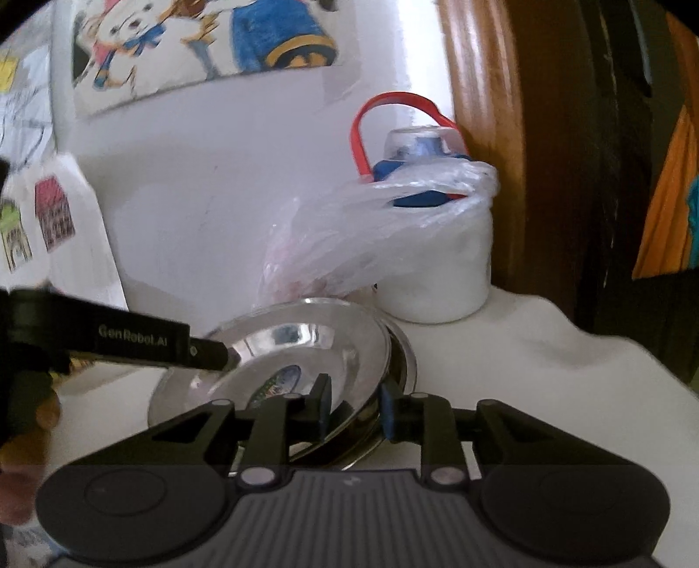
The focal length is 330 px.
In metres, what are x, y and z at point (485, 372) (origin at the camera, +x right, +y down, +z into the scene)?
(0.092, 0.048, 0.209)

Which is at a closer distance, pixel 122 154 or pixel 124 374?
pixel 122 154

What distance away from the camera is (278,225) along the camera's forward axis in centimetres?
30.2

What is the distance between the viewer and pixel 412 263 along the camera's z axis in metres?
0.238

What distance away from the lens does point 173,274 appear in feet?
0.868

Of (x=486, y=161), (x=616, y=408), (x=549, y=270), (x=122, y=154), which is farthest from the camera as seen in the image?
(x=549, y=270)

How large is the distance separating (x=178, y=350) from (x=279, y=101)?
0.807 ft

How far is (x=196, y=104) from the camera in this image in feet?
0.712

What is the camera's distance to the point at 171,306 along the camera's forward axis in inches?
10.74

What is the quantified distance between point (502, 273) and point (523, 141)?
13.7 centimetres

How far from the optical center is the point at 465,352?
230 mm

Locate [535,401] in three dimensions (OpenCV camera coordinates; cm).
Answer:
(11.7, 6.2, 17.7)

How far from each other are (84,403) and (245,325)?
0.659 ft

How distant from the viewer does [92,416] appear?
0.684 feet

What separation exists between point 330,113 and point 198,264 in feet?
0.642

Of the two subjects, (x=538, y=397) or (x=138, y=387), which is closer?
(x=538, y=397)

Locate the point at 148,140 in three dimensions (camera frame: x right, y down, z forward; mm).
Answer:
(-174, -139, 208)

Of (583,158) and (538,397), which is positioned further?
(583,158)

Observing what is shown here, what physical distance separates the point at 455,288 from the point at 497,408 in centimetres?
17.3

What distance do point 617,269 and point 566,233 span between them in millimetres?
197

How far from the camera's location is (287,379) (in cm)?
19.4

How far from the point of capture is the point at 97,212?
20.6 cm

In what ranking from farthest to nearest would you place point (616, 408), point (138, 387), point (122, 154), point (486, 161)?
point (486, 161), point (138, 387), point (122, 154), point (616, 408)
